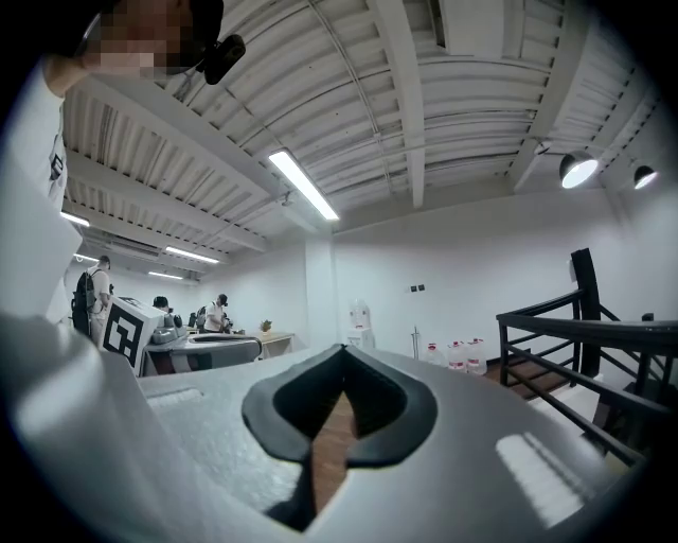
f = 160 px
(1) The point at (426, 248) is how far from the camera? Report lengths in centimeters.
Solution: About 229.2 cm.
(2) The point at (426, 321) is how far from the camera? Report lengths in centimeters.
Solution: About 211.2 cm.
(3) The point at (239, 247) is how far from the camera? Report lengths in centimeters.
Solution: About 387.1 cm.
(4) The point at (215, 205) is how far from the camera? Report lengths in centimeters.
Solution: About 211.9 cm.
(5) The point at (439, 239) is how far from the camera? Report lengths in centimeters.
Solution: About 223.6 cm.
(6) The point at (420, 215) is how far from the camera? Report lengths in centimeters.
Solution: About 239.1 cm.
